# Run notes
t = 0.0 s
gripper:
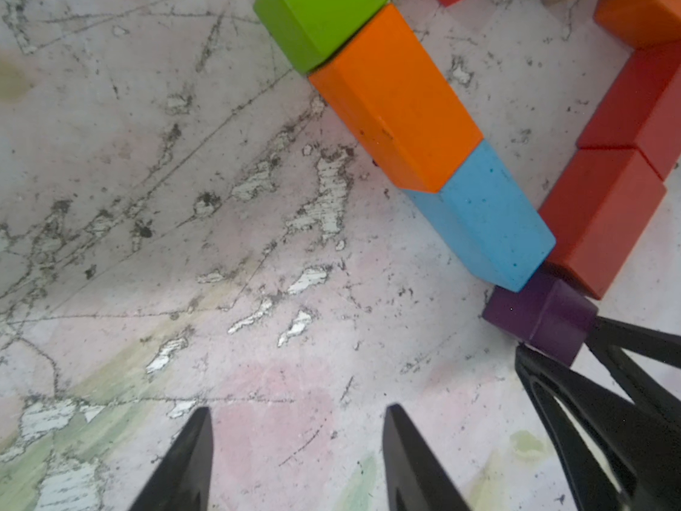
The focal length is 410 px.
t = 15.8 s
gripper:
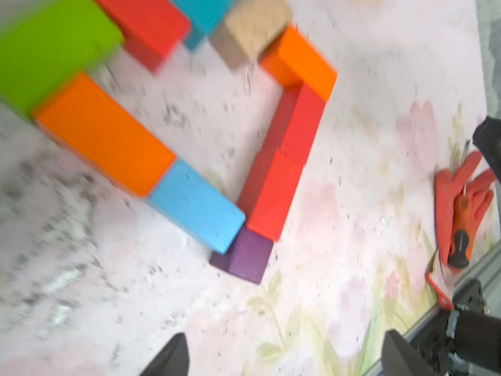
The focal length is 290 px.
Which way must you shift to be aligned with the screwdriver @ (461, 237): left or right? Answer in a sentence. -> Compared with the jaws, the screwdriver @ (461, 237) is off to the right.
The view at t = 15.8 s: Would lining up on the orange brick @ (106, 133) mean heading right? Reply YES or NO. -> NO.
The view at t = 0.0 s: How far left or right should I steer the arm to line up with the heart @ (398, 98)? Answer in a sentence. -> The lateral offset of the heart @ (398, 98) from the gripper fingertips is 3.5 centimeters right.
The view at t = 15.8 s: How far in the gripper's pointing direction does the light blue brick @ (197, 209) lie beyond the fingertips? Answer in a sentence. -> Ignoring sideways offset, the light blue brick @ (197, 209) is ahead of the fingertips along the gripper's axis by 9.3 centimeters.
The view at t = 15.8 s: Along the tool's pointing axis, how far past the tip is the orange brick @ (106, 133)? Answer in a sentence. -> The fingertips would come level with the orange brick @ (106, 133) after a forward move of 8.5 centimeters.
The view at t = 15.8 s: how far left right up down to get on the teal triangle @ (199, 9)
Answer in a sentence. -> The end effector points straight at the teal triangle @ (199, 9) after shifting 5.5 centimeters left and 9.7 centimeters up.
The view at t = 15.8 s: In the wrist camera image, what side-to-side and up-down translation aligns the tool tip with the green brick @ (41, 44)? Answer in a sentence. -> In the plane perpendicular to the gripper's axis, the tool must move to align with the green brick @ (41, 44) by 11.5 centimeters left and 8.1 centimeters up.
